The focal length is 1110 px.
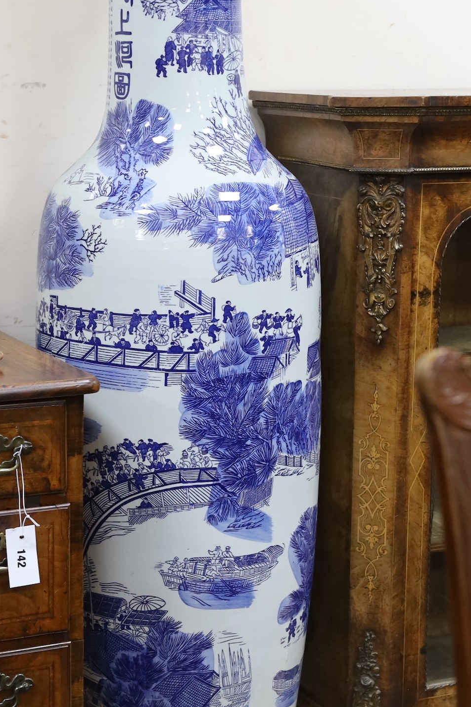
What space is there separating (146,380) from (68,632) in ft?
1.23

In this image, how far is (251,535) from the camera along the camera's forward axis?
170 cm

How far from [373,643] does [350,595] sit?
9cm

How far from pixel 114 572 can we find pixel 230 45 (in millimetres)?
820

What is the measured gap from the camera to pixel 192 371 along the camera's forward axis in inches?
63.7

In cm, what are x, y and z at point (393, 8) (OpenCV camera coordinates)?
(31, -68, 222)

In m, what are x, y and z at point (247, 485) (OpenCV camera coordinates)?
(0.02, 0.20, 1.68)

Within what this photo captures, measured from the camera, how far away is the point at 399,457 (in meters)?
1.85

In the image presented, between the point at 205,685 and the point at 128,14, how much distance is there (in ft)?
3.39

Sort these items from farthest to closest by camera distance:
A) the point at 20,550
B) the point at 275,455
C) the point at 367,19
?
the point at 367,19, the point at 275,455, the point at 20,550

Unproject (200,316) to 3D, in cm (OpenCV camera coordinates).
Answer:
(-5, -5, 161)

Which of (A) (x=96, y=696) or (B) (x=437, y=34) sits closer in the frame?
(A) (x=96, y=696)

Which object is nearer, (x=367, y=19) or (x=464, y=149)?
(x=464, y=149)

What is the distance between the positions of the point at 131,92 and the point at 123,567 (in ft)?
2.36

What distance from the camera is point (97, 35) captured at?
199 cm

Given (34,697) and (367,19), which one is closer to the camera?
(34,697)

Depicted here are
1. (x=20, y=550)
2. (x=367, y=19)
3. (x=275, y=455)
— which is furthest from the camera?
(x=367, y=19)

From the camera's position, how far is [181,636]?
5.59ft

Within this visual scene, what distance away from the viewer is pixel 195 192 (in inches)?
64.0

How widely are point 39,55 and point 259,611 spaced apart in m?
1.02

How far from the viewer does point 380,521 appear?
1871 mm

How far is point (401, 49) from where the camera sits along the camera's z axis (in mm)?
2238

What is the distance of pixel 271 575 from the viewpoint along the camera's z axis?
5.70ft
